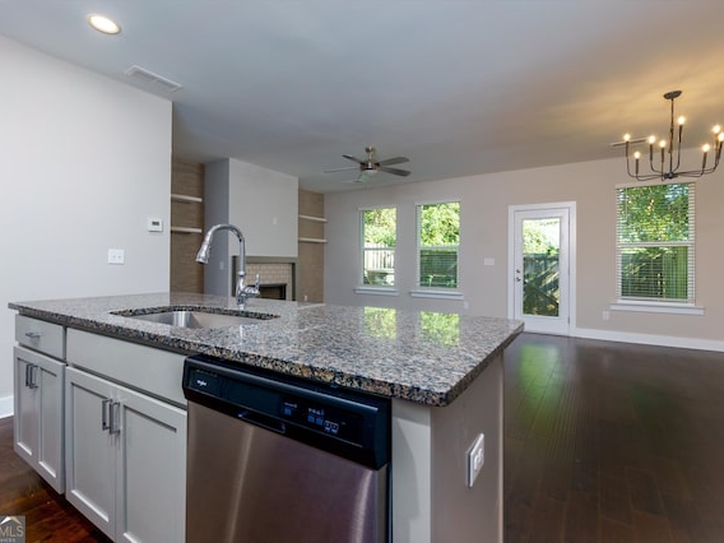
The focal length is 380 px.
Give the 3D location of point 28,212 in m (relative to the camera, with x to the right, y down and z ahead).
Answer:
(-2.39, -0.42, 2.64)

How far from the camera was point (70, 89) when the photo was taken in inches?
112

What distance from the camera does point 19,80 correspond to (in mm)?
2591

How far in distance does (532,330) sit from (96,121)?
6.05 m

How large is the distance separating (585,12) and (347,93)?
180 centimetres

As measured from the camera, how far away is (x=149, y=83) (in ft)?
10.2

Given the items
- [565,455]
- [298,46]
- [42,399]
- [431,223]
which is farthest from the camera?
[431,223]

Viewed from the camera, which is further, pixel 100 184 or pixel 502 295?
pixel 502 295

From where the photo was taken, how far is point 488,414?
110 cm

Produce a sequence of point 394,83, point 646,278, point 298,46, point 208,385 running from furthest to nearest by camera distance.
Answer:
1. point 646,278
2. point 394,83
3. point 298,46
4. point 208,385

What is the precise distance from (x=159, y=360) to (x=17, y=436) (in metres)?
1.31

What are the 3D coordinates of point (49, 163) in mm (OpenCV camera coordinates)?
(-2318, -797, 2738)

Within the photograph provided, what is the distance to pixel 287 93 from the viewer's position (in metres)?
3.35

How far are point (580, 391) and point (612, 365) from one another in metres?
1.19

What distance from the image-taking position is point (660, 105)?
352 cm

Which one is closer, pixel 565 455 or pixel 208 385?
pixel 208 385

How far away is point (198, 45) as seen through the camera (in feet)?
8.51

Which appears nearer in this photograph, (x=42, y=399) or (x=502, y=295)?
(x=42, y=399)

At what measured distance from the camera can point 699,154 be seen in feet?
16.1

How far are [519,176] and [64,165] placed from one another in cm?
575

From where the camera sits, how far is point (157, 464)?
3.66ft

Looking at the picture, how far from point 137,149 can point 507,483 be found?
367 cm

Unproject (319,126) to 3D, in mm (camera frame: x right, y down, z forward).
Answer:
(-474, -1593, 4157)
